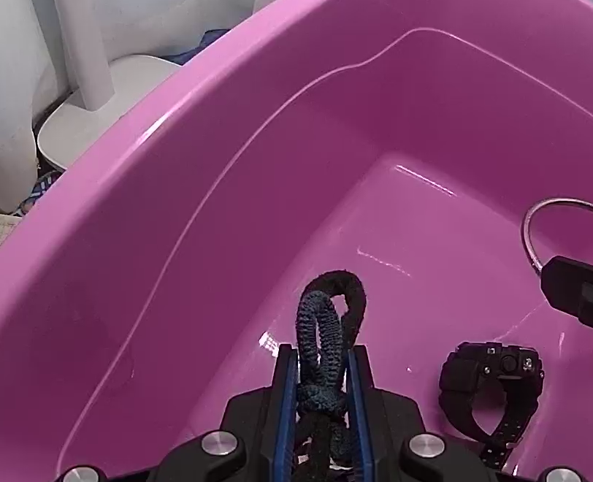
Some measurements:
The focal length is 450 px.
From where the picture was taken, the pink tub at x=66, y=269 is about 4 inches away.
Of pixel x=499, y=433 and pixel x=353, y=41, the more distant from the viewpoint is pixel x=499, y=433.
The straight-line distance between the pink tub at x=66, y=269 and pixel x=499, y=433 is 10 inches.
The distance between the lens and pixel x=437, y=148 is 12 inches.
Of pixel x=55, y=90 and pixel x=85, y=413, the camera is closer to pixel x=85, y=413.
